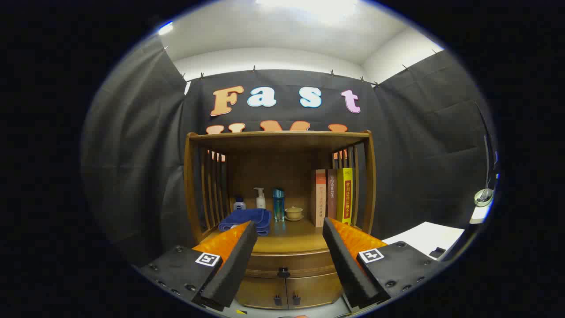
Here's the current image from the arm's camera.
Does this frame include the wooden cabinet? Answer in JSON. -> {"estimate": true}
